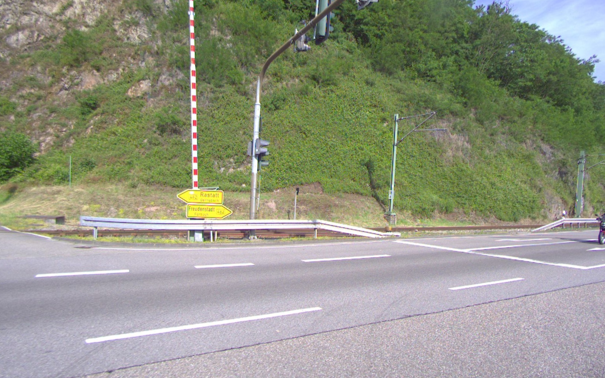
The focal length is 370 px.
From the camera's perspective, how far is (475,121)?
145ft

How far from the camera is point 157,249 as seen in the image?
32.9 feet

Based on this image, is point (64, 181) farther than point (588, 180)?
No

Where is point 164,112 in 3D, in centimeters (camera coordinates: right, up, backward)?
(-1095, 583, -2942)

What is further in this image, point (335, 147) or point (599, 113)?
point (599, 113)

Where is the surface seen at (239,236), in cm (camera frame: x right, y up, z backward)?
(-227, -163, -1319)

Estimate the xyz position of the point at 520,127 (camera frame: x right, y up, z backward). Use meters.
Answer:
(26.49, 7.21, -45.98)

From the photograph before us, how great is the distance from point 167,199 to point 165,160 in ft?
16.7

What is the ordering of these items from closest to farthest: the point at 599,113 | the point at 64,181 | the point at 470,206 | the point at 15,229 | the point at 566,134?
the point at 15,229, the point at 64,181, the point at 470,206, the point at 566,134, the point at 599,113

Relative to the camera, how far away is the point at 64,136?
30.4 meters

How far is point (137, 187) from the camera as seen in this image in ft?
75.0

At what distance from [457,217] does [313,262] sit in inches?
1005

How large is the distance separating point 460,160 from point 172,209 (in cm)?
3004

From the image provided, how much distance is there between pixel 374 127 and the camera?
118 feet

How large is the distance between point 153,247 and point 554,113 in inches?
2321

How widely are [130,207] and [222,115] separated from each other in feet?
41.2

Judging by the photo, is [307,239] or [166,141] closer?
[307,239]

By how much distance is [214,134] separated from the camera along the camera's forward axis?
2891 centimetres

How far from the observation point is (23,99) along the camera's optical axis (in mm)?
33959

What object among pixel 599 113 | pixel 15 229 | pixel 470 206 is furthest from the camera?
pixel 599 113

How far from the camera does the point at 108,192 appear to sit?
2149 cm

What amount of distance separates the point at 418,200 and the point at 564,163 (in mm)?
28158

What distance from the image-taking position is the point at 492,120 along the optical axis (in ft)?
144
